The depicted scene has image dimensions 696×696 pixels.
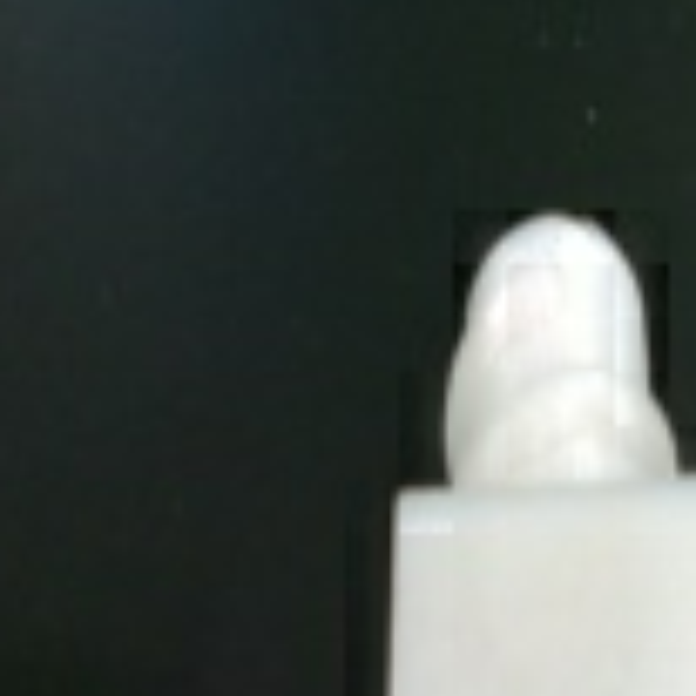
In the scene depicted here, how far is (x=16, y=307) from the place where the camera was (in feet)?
0.491

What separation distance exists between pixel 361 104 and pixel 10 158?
50 mm

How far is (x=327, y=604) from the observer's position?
0.123 m

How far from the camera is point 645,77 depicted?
0.154 m

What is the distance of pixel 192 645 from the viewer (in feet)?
0.404

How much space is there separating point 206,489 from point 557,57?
64 millimetres

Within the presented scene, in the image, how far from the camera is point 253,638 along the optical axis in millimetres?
122

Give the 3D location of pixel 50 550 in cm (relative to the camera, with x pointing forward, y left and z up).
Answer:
(13.2, 3.4, -1.4)

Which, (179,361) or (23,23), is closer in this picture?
(179,361)

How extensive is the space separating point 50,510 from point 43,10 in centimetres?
6.0

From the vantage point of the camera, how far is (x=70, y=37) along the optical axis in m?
0.174

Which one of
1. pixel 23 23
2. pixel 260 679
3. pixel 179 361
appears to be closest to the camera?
pixel 260 679

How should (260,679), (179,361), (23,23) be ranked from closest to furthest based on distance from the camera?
(260,679)
(179,361)
(23,23)

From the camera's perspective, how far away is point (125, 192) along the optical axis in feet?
0.515

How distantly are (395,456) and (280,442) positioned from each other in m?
0.014

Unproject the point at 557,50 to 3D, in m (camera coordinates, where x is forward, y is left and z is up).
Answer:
(0.159, -0.031, 0.025)

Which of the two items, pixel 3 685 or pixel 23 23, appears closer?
pixel 3 685

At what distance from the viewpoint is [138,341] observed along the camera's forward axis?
0.474 ft

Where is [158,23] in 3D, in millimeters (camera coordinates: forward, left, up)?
(173, 28, 28)

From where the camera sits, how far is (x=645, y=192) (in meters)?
0.144

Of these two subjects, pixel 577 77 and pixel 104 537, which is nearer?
pixel 104 537

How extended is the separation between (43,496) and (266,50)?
5.3cm
